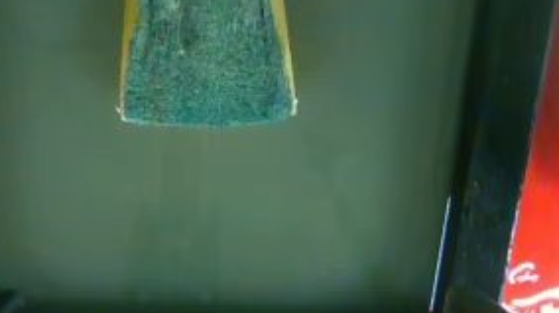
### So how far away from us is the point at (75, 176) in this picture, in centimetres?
Around 22.2 cm.

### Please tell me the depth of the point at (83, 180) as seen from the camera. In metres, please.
Around 0.223 m.

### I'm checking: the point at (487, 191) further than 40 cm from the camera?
Nope.

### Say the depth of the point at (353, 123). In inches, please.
Around 8.9 in.

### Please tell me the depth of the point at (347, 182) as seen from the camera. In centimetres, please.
Around 23.5 cm.

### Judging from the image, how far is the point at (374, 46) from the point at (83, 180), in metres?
Around 0.111 m.

